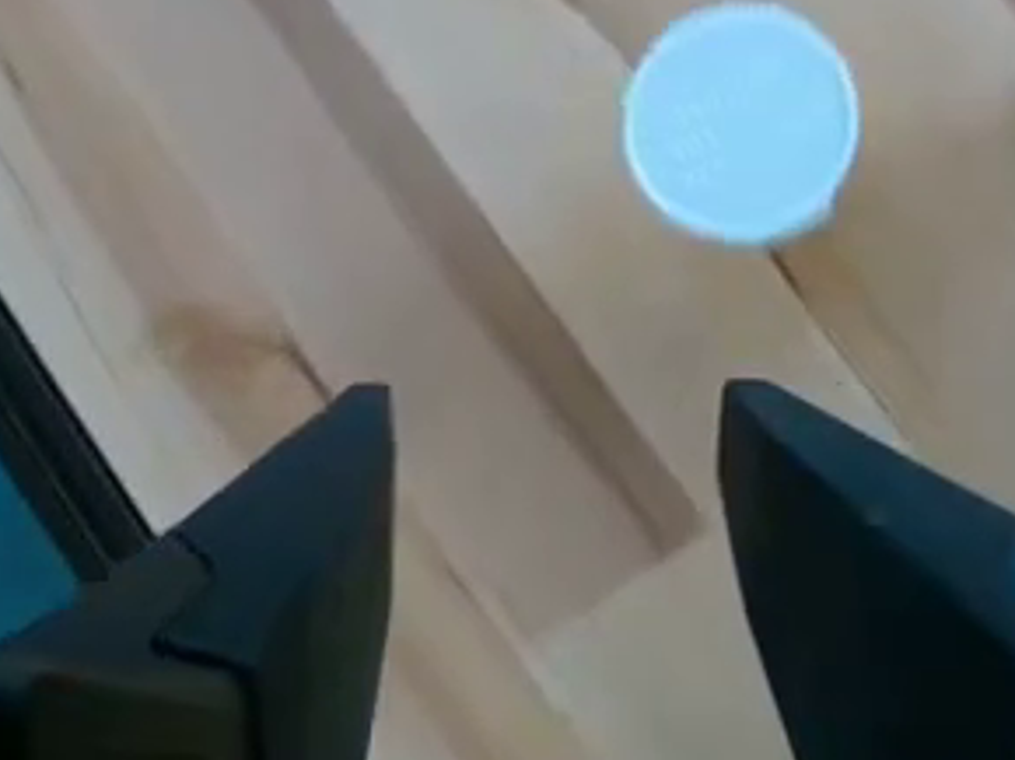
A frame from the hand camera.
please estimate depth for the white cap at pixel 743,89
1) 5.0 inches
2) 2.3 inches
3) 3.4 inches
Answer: 1
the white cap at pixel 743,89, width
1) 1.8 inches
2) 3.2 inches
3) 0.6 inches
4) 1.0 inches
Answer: 4
